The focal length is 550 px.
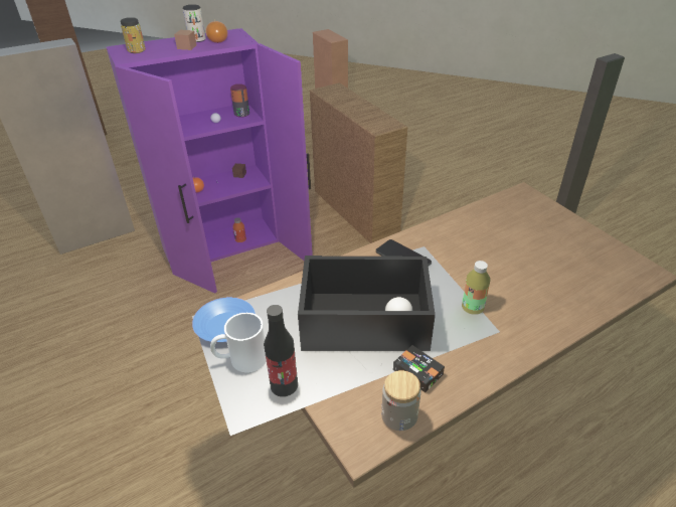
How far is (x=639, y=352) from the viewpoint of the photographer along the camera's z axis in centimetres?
213.1

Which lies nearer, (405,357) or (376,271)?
(405,357)

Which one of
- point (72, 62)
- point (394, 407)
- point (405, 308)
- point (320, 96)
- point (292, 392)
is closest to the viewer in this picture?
point (394, 407)

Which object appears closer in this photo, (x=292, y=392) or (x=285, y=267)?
(x=292, y=392)

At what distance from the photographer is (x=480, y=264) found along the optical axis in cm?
128.0

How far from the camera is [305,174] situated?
2.27 metres

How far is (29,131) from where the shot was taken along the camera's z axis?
231.7cm

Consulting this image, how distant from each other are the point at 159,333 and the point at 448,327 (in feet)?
4.57

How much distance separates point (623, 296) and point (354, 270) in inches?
27.84

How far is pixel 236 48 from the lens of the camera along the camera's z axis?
6.882 feet

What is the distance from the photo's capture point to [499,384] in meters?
1.18

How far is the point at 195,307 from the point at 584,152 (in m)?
1.85

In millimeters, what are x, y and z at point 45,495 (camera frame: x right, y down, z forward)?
(-908, 754, 1761)

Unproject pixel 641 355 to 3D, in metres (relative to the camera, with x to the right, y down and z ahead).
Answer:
(1.217, 0.411, 2.119)

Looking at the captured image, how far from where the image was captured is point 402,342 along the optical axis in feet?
4.07

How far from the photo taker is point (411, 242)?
1.57m

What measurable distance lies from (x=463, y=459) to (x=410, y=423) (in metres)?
0.84
